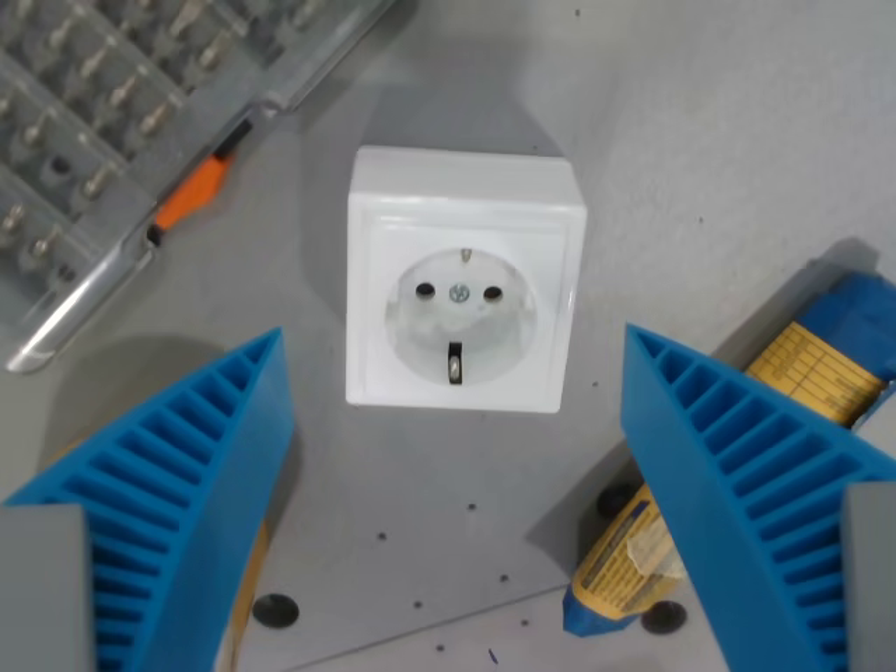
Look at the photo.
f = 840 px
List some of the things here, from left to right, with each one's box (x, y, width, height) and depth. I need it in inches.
- clear plastic organizer case: [0, 0, 395, 372], 9.0 in
- white power socket: [346, 147, 241, 266], 9.1 in
- yellow and blue tube: [563, 273, 333, 364], 10.2 in

